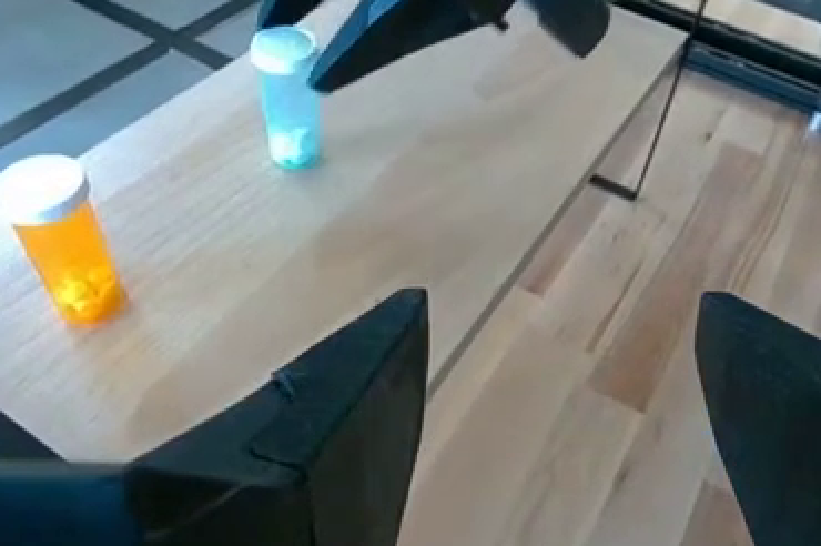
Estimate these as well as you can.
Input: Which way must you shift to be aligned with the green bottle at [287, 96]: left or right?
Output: left
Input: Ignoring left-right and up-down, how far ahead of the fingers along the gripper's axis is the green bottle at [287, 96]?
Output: approximately 0.209 m
